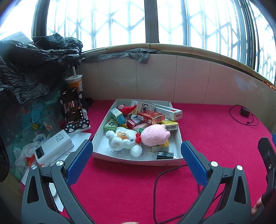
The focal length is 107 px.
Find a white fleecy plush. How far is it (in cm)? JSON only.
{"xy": [120, 139], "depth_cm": 26.1}
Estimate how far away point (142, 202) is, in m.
0.17
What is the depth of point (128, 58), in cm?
46.0
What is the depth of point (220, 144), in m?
0.28
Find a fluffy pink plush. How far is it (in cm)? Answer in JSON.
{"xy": [155, 135], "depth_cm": 26.7}
